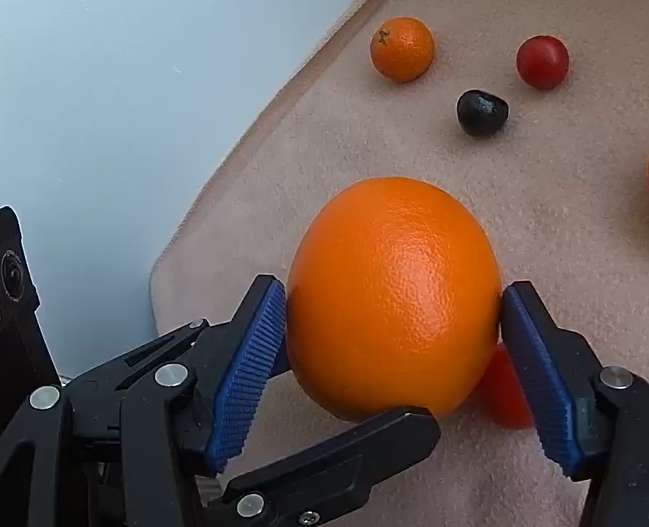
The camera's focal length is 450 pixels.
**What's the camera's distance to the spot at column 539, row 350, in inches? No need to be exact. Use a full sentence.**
The depth of the spot at column 539, row 350 is 3 in.

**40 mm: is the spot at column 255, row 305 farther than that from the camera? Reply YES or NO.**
YES.

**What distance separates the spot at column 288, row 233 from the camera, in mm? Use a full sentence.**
The spot at column 288, row 233 lies at roughly 251 mm from the camera.

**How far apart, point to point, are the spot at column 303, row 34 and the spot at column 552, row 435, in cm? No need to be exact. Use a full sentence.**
As the crow flies, the spot at column 303, row 34 to the spot at column 552, row 435 is 29 cm.

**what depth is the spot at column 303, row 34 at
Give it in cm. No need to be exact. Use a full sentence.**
The range from the camera to the spot at column 303, row 34 is 28 cm.

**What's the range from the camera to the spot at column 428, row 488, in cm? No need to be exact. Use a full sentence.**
The spot at column 428, row 488 is at a depth of 16 cm.

